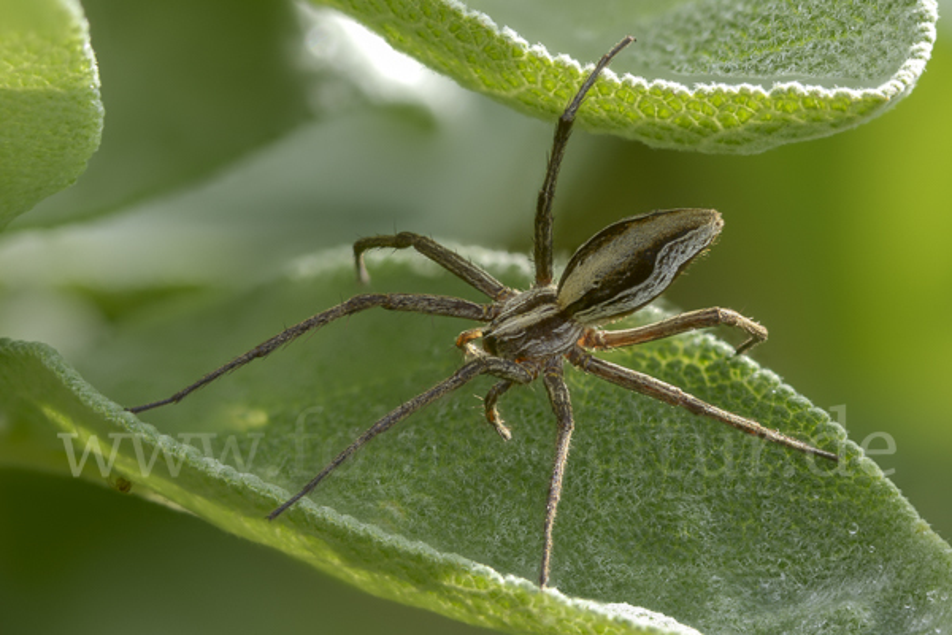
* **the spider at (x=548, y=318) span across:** 0.029 m.
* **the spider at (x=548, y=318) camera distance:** 0.073 m.
